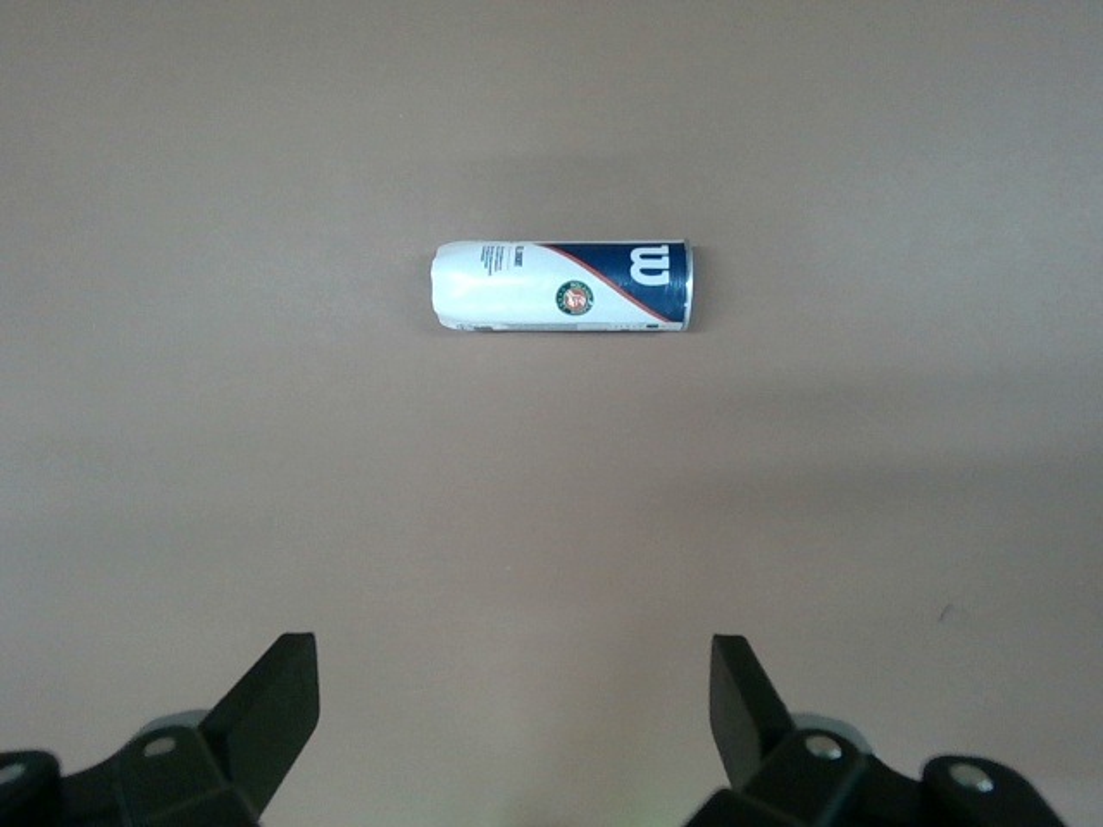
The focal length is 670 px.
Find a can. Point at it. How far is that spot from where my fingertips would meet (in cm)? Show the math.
Where the fingertips would meet: at (515, 673), depth: about 16.4 cm
Can: at (492, 285), depth: about 53.4 cm
Ahead = object depth - fingertip depth = 53.4 - 16.4 = 37.0 cm
Right of the fingertips: about -4.1 cm
Down from the fingertips: about -17.1 cm
Total distance = sqrt(ahead^2 + right^2 + down^2) = sqrt(37.0^2 + (-4.1)^2 + (-17.1)^2) = 41.0 cm
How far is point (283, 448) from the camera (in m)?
0.639
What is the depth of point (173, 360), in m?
0.633
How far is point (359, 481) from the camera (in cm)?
64.0
